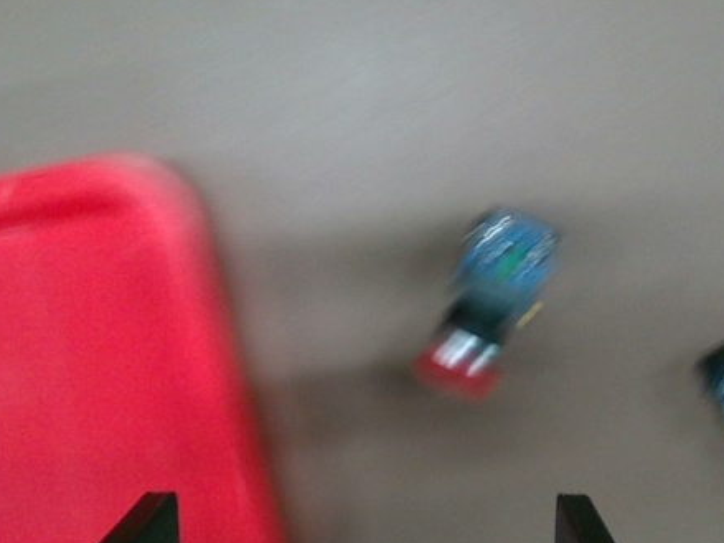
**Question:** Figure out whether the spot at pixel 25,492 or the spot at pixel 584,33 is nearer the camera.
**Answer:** The spot at pixel 584,33 is in front.

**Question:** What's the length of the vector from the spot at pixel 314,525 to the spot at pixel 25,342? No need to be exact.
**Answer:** Roughly 168 mm in a straight line.

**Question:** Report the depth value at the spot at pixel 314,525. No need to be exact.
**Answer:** 331 mm.

